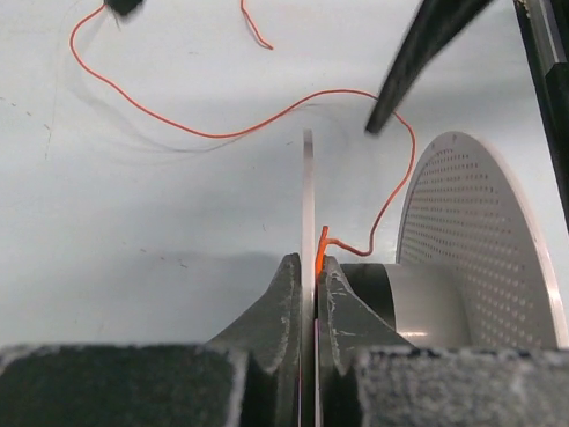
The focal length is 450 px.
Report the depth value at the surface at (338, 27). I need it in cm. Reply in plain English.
The surface at (338, 27) lies at roughly 39.1 centimetres from the camera.
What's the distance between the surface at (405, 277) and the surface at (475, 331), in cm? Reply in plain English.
The actual distance between the surface at (405, 277) and the surface at (475, 331) is close to 3.6 centimetres.
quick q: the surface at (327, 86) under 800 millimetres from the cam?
yes
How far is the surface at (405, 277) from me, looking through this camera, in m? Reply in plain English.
From where the picture was taken, the surface at (405, 277) is about 0.182 metres away.
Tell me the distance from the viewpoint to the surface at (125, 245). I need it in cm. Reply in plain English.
Looking through the camera, the surface at (125, 245) is about 32.6 centimetres away.
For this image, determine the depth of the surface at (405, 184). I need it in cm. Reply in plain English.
The range from the camera to the surface at (405, 184) is 34.0 centimetres.
